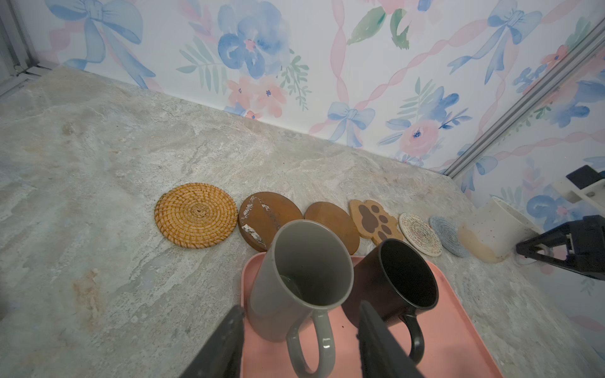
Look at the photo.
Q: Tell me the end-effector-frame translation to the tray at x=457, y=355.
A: right: 9.5in, then down: 10.0in, then forward: 4.6in
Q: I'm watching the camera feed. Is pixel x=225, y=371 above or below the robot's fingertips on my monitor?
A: below
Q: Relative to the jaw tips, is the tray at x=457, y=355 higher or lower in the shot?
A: lower
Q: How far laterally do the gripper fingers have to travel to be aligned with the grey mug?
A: right: 0.4in
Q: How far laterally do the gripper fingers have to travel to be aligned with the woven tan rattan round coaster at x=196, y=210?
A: left: 5.5in
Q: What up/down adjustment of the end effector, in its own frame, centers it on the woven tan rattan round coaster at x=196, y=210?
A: down: 2.6in
